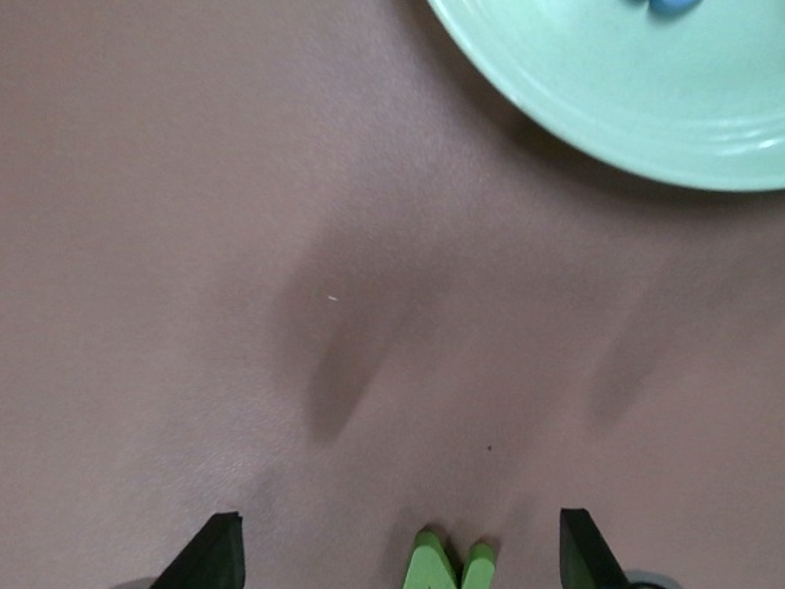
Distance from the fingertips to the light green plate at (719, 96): 15.7 cm.
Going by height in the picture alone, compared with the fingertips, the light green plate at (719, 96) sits higher.
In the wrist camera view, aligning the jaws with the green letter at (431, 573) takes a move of 0.9 cm to the right and 2.7 cm down.
